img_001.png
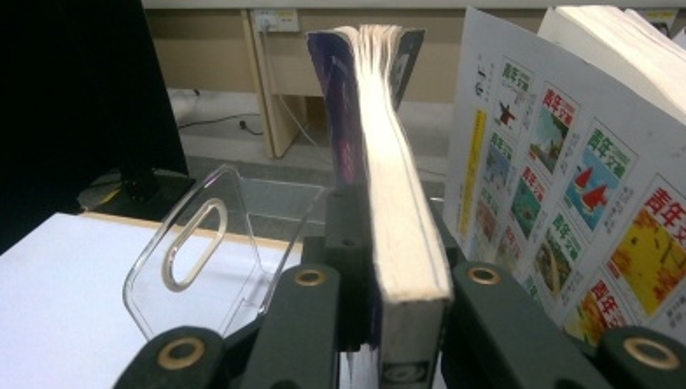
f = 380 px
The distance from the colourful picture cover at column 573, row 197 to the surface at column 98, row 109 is one thousand five hundred fifty millimetres.
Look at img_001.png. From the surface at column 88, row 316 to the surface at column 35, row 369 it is fifty-six millimetres.
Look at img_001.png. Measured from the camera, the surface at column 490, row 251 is two hundred seventeen millimetres away.
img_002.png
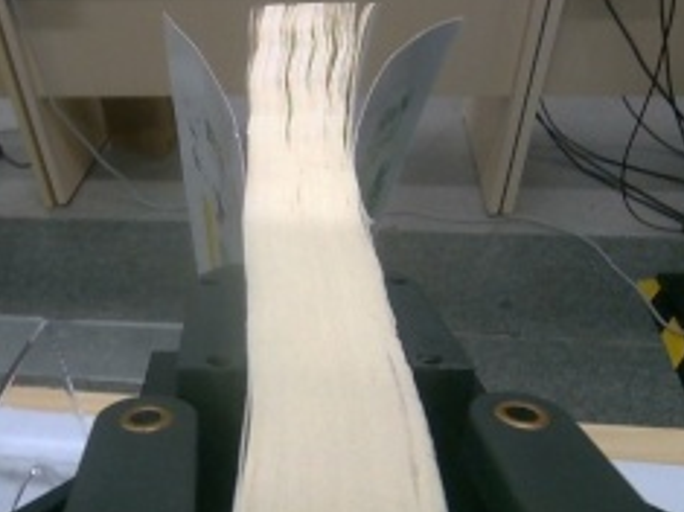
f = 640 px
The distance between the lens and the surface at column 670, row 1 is one thousand three hundred seven millimetres.
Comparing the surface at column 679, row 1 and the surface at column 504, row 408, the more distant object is the surface at column 679, row 1.
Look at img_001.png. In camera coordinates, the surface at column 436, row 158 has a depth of one thousand seven hundred thirty-five millimetres.
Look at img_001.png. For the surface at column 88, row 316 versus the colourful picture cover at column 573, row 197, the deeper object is the surface at column 88, row 316.
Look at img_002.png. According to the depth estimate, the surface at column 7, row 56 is one thousand three hundred fifty-seven millimetres from the camera.
